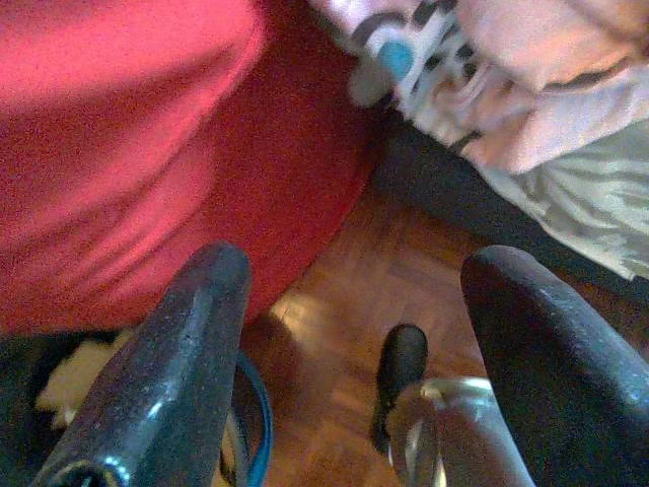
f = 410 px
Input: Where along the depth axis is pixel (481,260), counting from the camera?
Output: 9.6 centimeters or so.
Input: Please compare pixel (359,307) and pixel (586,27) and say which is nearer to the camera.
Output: Pixel (586,27) is the nearer one.
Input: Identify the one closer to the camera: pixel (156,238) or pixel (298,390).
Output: That's pixel (156,238).
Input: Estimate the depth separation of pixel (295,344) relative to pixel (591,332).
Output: Pixel (295,344) is 57.1 centimeters farther back.
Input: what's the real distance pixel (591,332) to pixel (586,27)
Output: They're about 23.6 centimeters apart.
